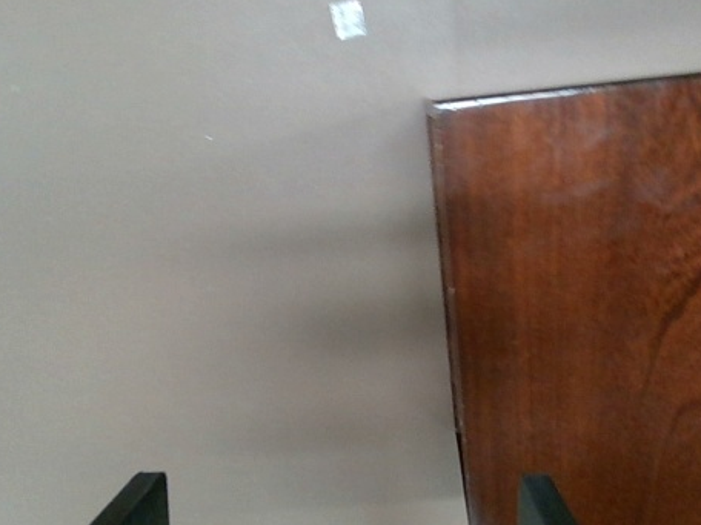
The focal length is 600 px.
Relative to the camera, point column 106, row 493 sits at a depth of 68.1cm.
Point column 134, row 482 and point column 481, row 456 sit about 28.9cm from each other.
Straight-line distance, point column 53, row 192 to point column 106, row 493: 34.1cm.
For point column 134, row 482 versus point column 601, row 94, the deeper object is point column 601, row 94.
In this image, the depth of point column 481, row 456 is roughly 39.1cm.
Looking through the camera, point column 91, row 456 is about 67.0cm away.
